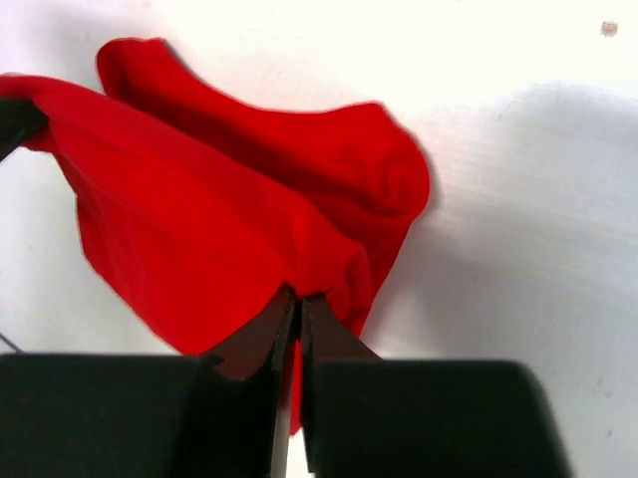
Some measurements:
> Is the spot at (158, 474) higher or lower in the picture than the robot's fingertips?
lower
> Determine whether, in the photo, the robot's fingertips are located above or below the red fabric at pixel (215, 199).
below
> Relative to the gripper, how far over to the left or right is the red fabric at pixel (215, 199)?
left: 3.7 cm
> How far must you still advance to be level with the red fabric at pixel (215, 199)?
3.7 cm
